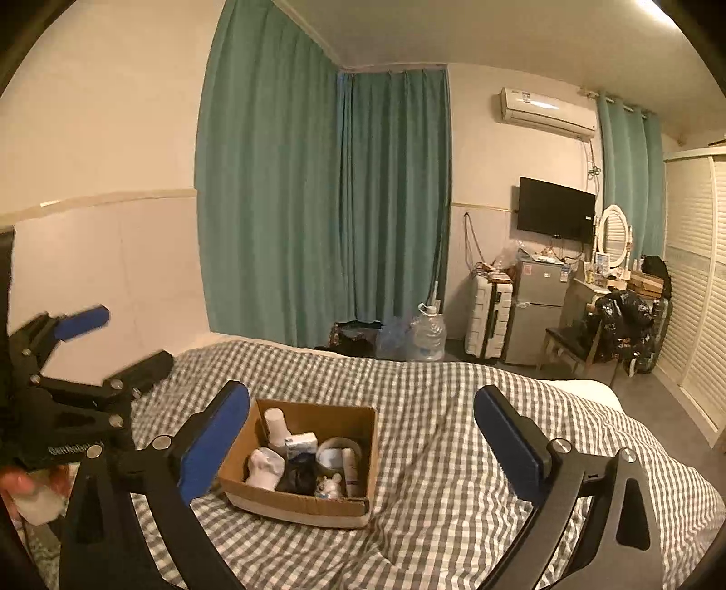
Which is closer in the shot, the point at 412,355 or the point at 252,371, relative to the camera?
the point at 252,371

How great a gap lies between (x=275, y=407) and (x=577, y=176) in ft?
8.739

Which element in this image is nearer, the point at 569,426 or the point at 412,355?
the point at 569,426

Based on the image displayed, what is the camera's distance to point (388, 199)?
2.284 m

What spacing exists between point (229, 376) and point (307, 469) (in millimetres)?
287

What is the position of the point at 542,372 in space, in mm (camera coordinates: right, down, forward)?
(1351, 504, 1760)

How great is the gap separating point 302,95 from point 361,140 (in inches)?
32.74

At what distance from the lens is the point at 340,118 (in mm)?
2097

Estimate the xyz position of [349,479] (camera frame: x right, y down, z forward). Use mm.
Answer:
(-22, 274, 382)

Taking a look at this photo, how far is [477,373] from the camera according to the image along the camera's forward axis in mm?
546

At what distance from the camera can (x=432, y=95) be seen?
1.904 meters

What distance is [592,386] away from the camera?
2.082ft

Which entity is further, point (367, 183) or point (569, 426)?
point (367, 183)

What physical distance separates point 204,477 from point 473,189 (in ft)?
7.952

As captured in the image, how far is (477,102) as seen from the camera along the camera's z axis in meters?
1.788

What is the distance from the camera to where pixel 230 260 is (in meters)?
1.189

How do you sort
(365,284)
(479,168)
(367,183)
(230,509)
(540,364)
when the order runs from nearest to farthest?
(230,509) → (540,364) → (479,168) → (367,183) → (365,284)

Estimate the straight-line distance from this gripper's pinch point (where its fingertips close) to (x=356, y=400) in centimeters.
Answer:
47.9

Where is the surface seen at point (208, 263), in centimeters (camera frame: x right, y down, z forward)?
(-63.3, -17.2, 102.0)

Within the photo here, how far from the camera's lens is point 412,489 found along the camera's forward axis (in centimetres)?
35.5

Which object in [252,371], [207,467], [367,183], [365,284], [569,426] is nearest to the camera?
[207,467]

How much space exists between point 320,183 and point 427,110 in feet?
3.822

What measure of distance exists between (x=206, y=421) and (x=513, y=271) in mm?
2198

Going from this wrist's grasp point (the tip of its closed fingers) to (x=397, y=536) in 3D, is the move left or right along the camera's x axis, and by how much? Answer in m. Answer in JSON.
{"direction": "right", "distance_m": 0.044}

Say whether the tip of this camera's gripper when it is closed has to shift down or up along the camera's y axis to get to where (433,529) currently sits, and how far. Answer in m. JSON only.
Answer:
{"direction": "down", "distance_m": 0.250}

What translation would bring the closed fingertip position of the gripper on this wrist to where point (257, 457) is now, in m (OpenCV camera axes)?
(-0.168, 0.204, 0.245)

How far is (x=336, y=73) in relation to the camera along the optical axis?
1909 mm
